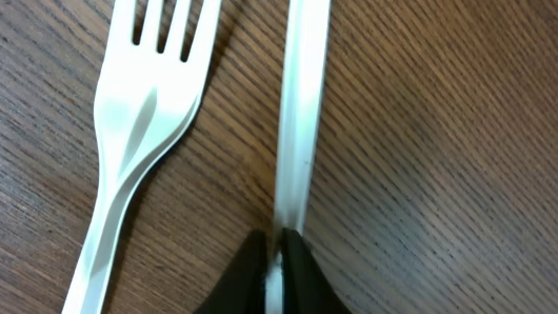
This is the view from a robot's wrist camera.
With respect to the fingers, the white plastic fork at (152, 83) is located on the left.
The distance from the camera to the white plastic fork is 4 inches.
